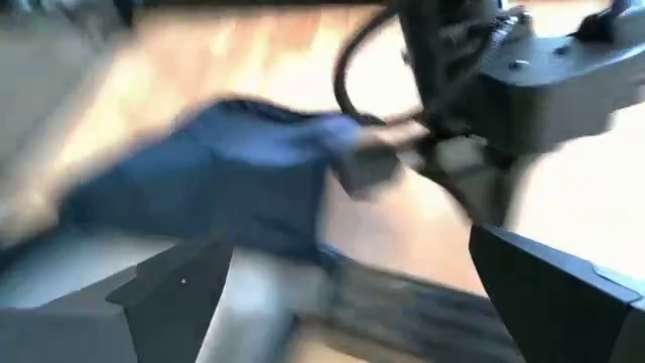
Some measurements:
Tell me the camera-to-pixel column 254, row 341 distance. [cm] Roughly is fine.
25
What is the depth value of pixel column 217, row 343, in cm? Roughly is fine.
25
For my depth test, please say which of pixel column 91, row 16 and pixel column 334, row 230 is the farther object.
pixel column 91, row 16
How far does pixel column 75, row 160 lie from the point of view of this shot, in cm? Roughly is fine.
39
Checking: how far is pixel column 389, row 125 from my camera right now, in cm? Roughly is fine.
20
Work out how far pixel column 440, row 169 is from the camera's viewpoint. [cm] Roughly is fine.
19
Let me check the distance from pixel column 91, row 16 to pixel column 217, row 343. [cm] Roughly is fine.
60
